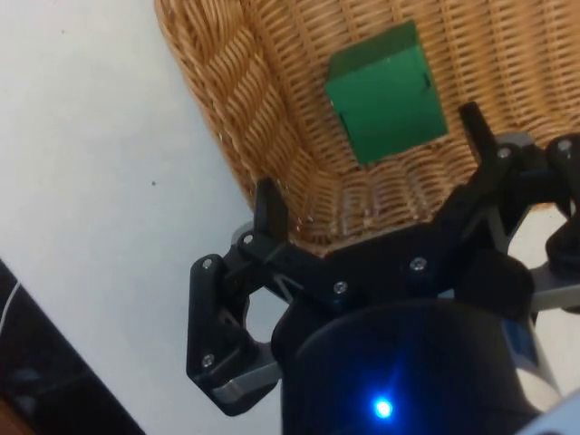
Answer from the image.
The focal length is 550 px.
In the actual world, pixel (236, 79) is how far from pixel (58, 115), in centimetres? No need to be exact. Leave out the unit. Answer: 14
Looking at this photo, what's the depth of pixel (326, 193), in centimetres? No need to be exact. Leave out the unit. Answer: 36
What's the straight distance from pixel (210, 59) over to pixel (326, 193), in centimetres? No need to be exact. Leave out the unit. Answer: 11
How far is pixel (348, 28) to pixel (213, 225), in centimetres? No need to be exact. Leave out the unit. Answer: 18
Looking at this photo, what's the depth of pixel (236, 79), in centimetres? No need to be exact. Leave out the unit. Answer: 30
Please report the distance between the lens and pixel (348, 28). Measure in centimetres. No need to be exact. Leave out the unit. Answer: 31
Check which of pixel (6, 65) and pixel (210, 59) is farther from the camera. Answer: pixel (6, 65)
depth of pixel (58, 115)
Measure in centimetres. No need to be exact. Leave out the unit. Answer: 37
